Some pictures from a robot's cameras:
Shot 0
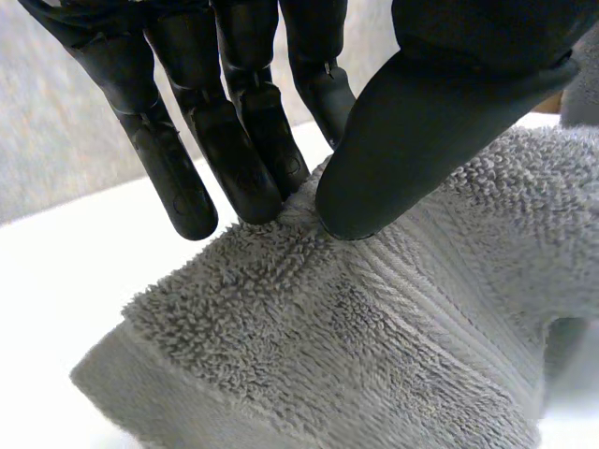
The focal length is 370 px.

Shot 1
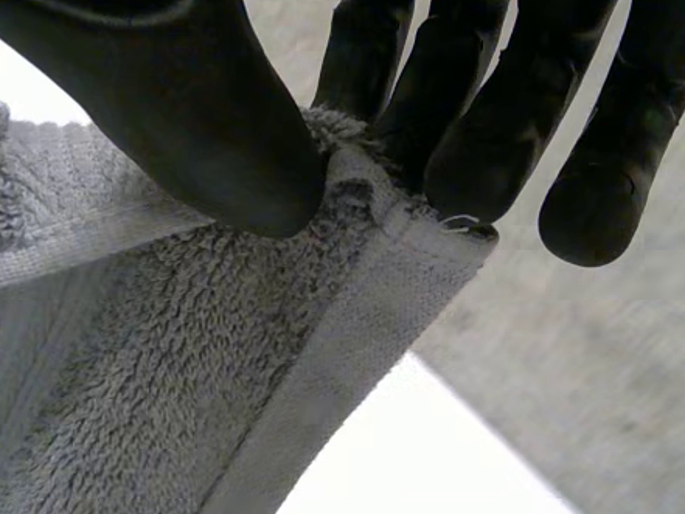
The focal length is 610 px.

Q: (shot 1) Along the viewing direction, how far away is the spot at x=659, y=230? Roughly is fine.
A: 56cm
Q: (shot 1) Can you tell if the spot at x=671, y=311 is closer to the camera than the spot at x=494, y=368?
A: Yes
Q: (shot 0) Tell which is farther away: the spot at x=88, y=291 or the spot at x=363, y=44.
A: The spot at x=363, y=44
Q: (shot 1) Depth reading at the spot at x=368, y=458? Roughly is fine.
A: 52cm
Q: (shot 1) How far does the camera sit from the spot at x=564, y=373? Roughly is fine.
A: 61cm
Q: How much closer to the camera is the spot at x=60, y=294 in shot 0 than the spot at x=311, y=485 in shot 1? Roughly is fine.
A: 9cm
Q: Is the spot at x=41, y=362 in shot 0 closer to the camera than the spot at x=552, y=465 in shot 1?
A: Yes
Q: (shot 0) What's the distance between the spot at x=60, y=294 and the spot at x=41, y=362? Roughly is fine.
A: 9cm
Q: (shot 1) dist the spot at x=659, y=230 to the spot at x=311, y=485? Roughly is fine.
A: 39cm
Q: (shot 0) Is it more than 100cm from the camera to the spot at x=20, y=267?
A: No
